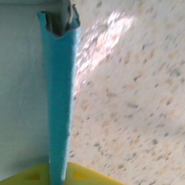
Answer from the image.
> Assess if the paper box at pixel x=58, y=79 is at a larger distance from the camera than point x=93, y=178. (Y/N)
N.
> For this image, determine the depth of point x=134, y=108.
~0.134 metres.
> Compute the depth of point x=162, y=38 in camera coordinates.
~0.120 metres.
> How far is the paper box at pixel x=58, y=79 to point x=93, y=178?
~0.037 metres.
